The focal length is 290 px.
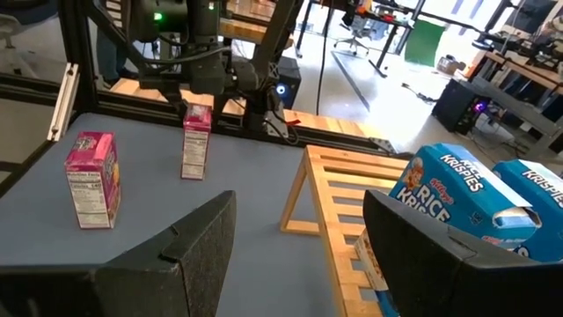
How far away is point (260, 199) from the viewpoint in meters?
0.53

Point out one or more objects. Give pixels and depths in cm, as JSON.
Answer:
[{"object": "pink box", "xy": [195, 142], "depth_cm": 47.7}]

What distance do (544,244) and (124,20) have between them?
47.4 centimetres

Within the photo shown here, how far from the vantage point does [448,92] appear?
3357 millimetres

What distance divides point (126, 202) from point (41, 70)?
89.68 inches

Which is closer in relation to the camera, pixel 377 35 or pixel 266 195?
pixel 266 195

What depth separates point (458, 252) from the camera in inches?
2.53

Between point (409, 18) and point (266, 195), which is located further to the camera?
point (409, 18)

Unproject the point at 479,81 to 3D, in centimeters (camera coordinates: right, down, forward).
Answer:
(235.4, -87.5, 333.2)

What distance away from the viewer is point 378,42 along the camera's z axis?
432.1cm

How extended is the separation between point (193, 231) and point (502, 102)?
3821 millimetres

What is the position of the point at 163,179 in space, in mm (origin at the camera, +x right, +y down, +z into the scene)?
(-209, 41, 512)

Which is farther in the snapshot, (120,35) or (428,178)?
(120,35)

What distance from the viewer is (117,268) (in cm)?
4.0

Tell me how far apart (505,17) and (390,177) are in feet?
15.22

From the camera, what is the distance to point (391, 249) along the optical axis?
0.300ft

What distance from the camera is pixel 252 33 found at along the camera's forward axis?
1501 millimetres

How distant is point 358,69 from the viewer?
4314 millimetres
